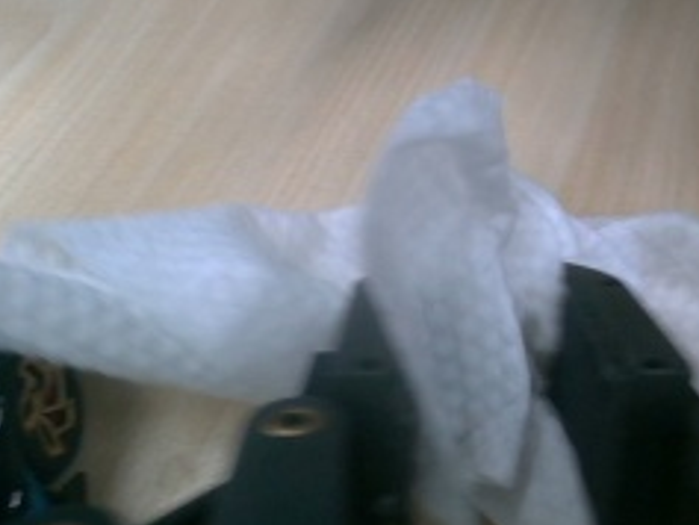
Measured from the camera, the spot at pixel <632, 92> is 141 millimetres away.
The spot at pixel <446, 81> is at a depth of 146 millimetres.
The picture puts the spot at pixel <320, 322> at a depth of 91 millimetres.
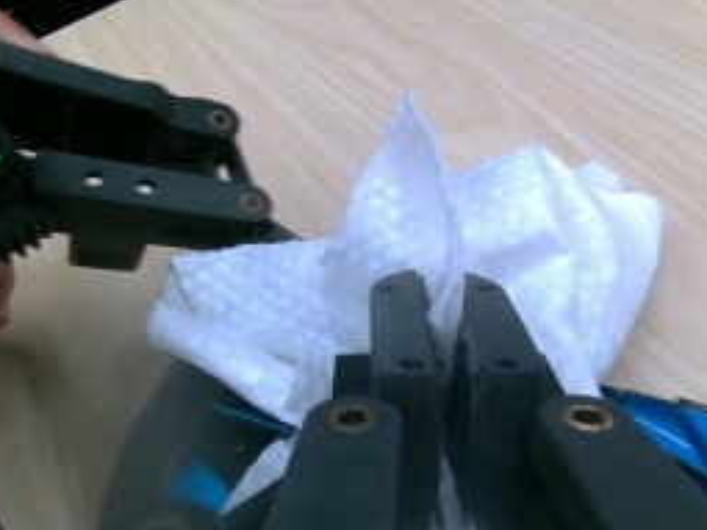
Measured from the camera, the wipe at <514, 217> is 119 millimetres away.
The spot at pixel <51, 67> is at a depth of 127 millimetres.
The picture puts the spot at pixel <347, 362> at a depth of 82 millimetres.
